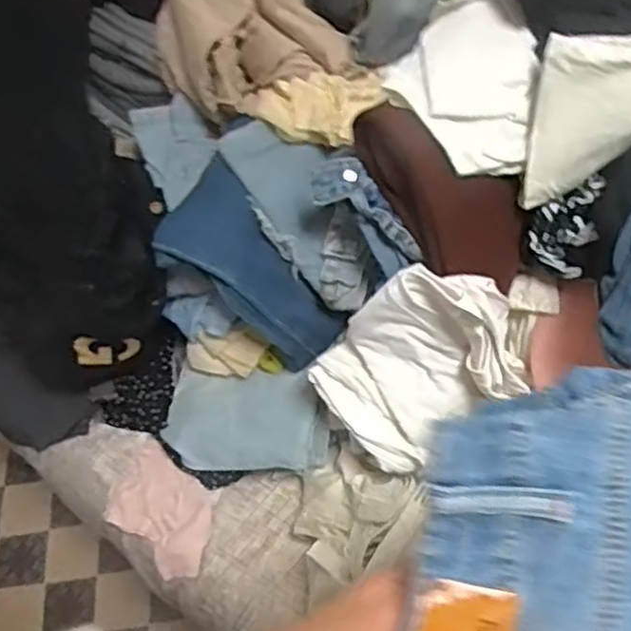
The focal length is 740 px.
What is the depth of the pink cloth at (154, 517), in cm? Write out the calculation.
Edge pixels: (111, 483), (202, 558)
Actual size ≈ 14.7 cm
Apparent size = √((202 − 111)² + (558 − 483)²) = 118 px
Depth = focal length × actual size ÷ apparent size = 740 × 14.7 ÷ 118 = 92.2 cm
